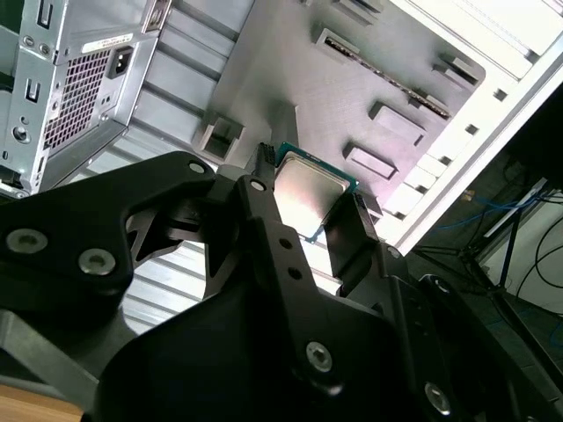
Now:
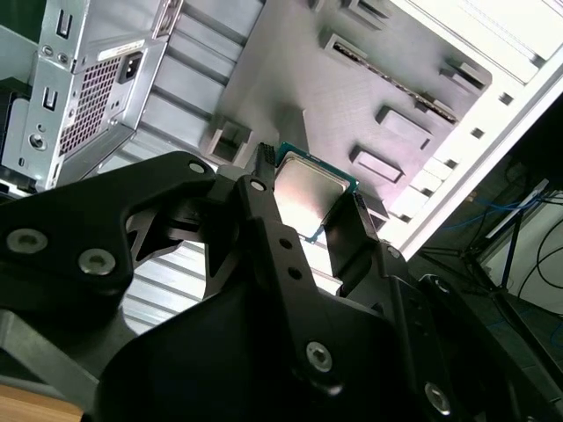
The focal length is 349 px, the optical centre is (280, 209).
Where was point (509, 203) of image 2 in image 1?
[508, 202]
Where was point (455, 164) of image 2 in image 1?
[449, 161]
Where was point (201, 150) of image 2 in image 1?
[193, 147]
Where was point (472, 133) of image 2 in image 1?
[467, 129]
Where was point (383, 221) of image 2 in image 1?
[377, 219]
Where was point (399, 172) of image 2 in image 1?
[393, 169]
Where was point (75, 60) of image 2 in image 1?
[57, 51]
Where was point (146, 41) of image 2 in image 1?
[135, 35]
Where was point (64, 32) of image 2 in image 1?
[45, 22]
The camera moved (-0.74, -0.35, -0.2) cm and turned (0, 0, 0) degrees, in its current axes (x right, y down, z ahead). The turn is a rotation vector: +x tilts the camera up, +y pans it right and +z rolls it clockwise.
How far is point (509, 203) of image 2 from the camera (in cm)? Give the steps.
Match in image 1: (508, 202)
Lens distortion: small
Without the rotation = (508, 202) rotated by (0, 0, 0) degrees = (508, 202)
Shift in x = 508 - 509 = -1 px, too small to triangulate
Estimated depth: about 137.5 cm
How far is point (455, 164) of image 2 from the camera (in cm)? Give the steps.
Match in image 1: (449, 161)
Lens distortion: small
Without the rotation = (449, 161) rotated by (0, 0, 0) degrees = (449, 161)
Shift in x = 449 - 455 = -6 px, too small to triangulate
Estimated depth: about 37.9 cm
